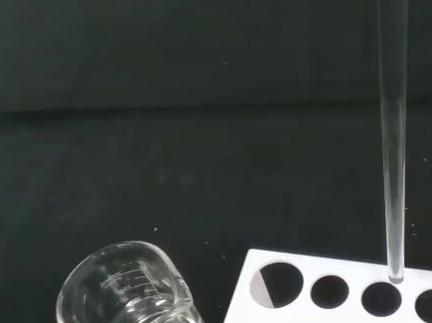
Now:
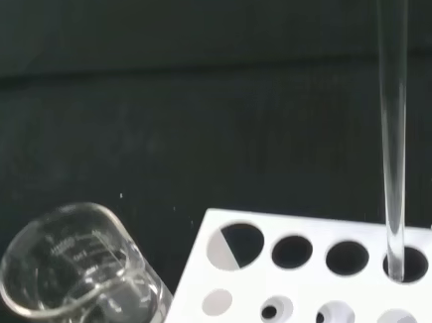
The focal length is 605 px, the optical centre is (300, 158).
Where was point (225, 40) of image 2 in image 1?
[252, 82]
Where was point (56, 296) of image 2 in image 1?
out of view
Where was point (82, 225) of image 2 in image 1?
[132, 259]
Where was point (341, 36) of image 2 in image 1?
[362, 82]
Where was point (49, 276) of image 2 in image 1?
[96, 305]
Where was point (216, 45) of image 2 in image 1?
[244, 87]
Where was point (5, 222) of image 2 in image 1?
[44, 253]
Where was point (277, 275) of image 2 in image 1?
[317, 314]
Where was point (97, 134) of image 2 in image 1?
[131, 169]
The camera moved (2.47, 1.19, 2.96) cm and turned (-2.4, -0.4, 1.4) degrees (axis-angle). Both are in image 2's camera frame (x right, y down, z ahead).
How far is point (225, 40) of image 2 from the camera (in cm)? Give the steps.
Match in image 1: (252, 82)
Lens distortion: small
Corrected for the turn = (252, 82) rotated by (2.4, 0.4, -1.4) degrees = (254, 57)
Shift in x = 254 − 225 = 29 px
Pixels from centre = 254 − 300 = -46 px
Depth = (focal length × move right − pixels from centre × move ahead) ÷ shift = (605 × 2.47 − (-46) × 2.96) ÷ 29 = (1494.35 − (-136.16)) ÷ 29 = 1630.51 ÷ 29 = 56.2 cm
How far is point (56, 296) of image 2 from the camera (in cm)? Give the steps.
Match in image 1: out of view, so can't triangulate
Estimated depth ≈ 36.2 cm
